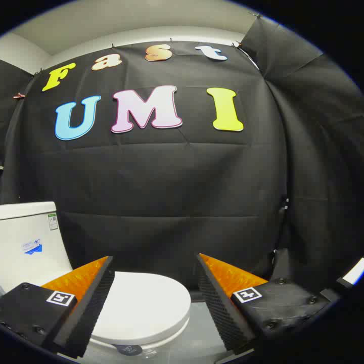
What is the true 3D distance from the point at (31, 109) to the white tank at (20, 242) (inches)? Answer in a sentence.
A straight line from the point at (31, 109) to the white tank at (20, 242) would be 46.9 in long.
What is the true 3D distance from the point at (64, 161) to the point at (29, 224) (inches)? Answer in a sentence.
A straight line from the point at (64, 161) to the point at (29, 224) would be 20.6 in long.
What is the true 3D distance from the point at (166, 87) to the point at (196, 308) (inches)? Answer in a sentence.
A straight line from the point at (166, 87) to the point at (196, 308) would be 53.1 in long.
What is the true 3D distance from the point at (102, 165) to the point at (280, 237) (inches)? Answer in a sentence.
A straight line from the point at (102, 165) to the point at (280, 237) would be 41.3 in long.
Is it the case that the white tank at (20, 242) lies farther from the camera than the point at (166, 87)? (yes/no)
no
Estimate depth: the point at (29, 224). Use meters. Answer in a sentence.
The point at (29, 224) lies at roughly 0.332 m from the camera.
